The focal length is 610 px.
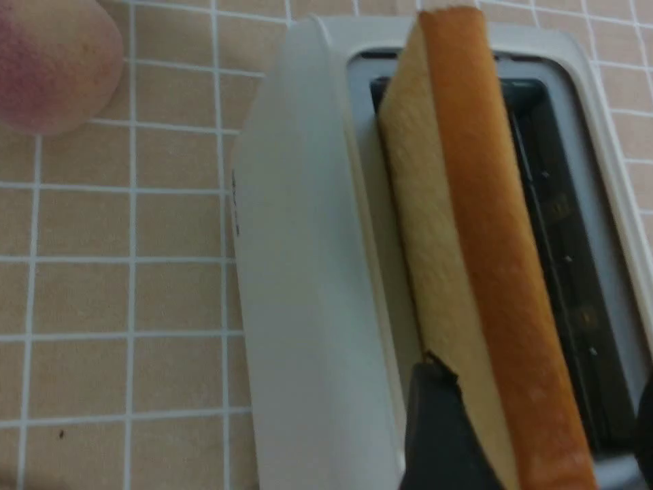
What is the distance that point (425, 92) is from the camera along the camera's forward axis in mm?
157

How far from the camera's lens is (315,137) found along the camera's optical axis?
196mm

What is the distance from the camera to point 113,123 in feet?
1.127

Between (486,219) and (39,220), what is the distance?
25.1 cm

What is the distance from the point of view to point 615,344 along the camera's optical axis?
7.93 inches

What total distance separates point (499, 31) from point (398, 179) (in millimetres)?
85

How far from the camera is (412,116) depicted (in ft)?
0.549

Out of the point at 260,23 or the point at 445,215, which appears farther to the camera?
the point at 260,23

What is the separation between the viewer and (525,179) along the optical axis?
229 millimetres

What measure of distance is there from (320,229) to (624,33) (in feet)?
1.565

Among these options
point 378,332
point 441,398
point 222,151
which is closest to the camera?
point 441,398

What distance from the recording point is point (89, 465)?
0.942 feet

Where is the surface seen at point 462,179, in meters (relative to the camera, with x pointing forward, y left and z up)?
(0.147, -0.032, 0.016)

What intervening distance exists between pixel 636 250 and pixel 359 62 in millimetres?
115

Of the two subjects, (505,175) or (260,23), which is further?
(260,23)

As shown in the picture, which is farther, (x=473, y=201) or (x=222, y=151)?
(x=222, y=151)

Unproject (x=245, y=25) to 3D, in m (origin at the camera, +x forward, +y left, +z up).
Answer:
(0.397, 0.052, 0.141)

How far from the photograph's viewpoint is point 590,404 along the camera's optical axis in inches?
8.00

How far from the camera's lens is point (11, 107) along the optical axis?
0.291 meters

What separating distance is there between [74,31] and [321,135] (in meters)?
0.161

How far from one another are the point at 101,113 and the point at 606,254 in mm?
268

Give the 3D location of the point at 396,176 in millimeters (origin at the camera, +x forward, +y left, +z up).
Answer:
(185, -21, 20)

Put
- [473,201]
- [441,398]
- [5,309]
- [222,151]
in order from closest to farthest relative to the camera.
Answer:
[441,398], [473,201], [5,309], [222,151]
